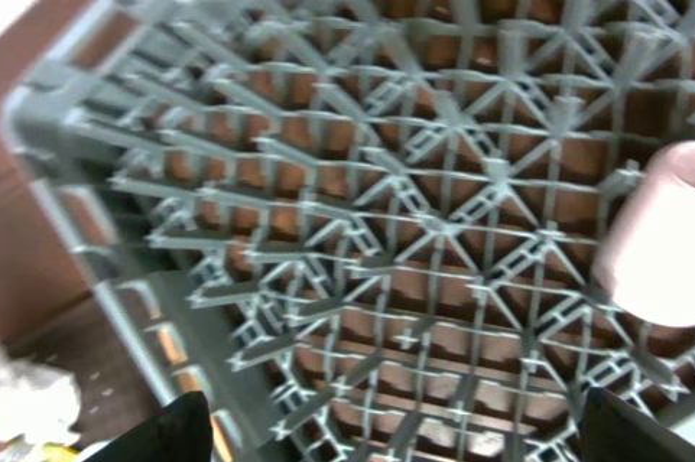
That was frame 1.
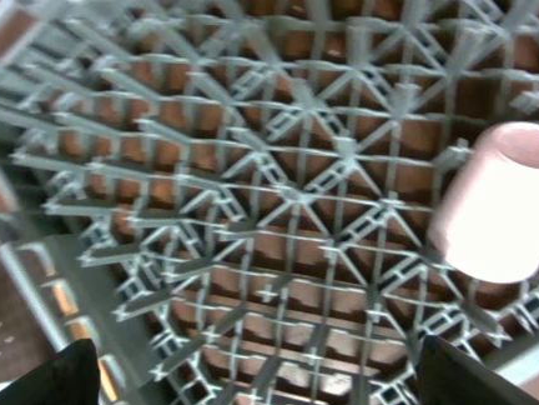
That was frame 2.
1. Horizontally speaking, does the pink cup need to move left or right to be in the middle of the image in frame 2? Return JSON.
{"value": "left"}
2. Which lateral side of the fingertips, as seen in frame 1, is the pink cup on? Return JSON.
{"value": "right"}
